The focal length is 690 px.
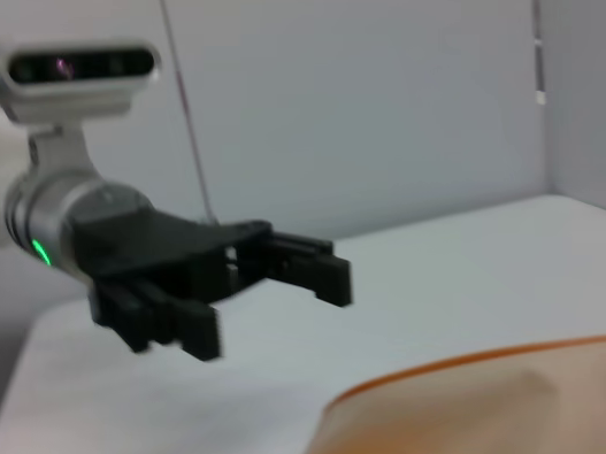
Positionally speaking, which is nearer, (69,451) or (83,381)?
(69,451)

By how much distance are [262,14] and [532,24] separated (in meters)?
0.309

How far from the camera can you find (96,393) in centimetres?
55.8

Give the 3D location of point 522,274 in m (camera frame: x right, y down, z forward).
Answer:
(0.202, 0.043, 0.636)

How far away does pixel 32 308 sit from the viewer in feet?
2.478

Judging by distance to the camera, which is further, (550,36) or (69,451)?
(550,36)

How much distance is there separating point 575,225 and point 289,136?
0.318m

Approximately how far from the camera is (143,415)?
0.514 m

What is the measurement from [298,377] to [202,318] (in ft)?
0.883

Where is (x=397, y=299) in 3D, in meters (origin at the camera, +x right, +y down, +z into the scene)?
(0.086, 0.066, 0.629)

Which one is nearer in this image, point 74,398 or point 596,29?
point 74,398

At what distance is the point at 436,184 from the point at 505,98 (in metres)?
0.126

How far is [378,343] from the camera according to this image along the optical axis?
557mm

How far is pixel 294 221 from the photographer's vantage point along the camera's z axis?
79.2 cm

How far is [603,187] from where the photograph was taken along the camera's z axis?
2.447 feet

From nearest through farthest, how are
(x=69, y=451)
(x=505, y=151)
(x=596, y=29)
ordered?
(x=69, y=451), (x=596, y=29), (x=505, y=151)

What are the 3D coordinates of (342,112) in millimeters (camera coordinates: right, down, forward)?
(43, -127, 767)

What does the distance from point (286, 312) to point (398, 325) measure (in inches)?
4.48

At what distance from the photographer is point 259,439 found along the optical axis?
0.460 meters

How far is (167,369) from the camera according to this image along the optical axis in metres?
0.576

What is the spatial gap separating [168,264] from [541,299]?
0.381 metres

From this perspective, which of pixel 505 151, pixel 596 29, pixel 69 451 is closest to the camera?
pixel 69 451

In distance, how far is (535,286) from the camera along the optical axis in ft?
1.987
